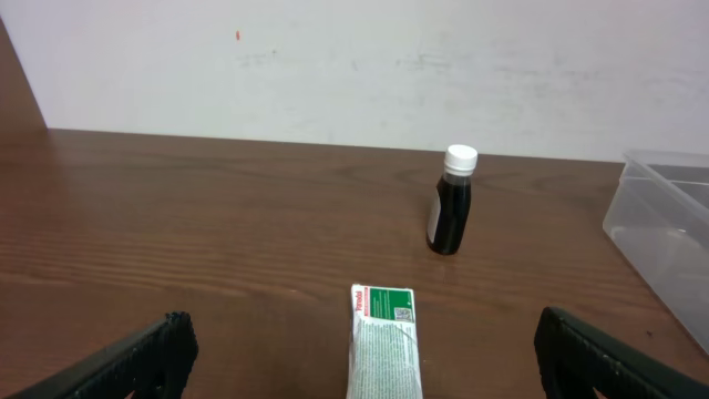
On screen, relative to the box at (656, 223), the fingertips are lower.
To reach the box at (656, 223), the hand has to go right.
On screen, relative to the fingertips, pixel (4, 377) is lower.
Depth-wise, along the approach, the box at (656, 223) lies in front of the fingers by 9.4 inches.
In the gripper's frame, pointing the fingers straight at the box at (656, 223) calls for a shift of 11.8 inches right and 4.1 inches down.
